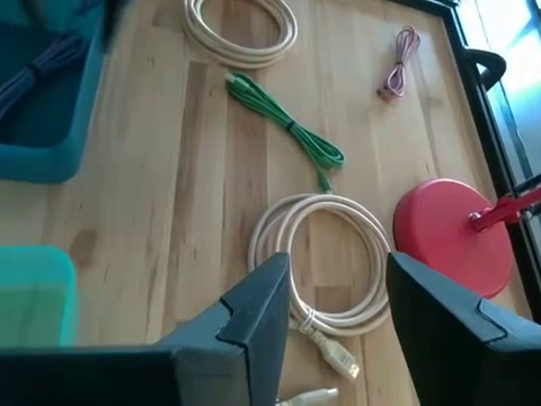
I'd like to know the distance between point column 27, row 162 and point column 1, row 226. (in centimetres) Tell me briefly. Around 6.3 cm.
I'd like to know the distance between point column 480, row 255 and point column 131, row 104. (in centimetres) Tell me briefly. Around 40.0 cm.
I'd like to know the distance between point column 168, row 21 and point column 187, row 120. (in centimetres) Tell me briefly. Around 13.8 cm.
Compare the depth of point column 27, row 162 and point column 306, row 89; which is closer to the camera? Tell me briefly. Point column 27, row 162 is closer.
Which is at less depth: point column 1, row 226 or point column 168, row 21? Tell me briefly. Closer: point column 1, row 226
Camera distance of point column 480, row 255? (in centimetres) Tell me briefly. 37.8 cm from the camera.
